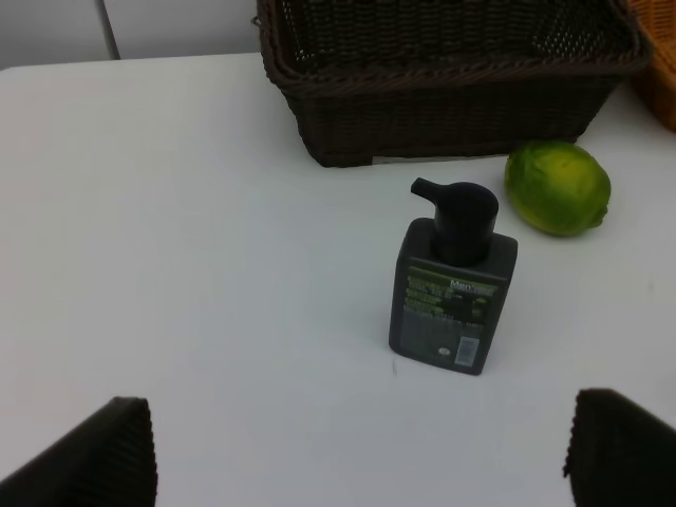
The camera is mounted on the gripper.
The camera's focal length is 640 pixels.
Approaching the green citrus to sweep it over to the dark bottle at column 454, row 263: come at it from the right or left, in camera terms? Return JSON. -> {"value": "right"}
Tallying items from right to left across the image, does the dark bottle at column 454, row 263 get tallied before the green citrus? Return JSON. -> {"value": "no"}
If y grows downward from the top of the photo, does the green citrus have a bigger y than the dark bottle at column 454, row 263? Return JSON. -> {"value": "no"}
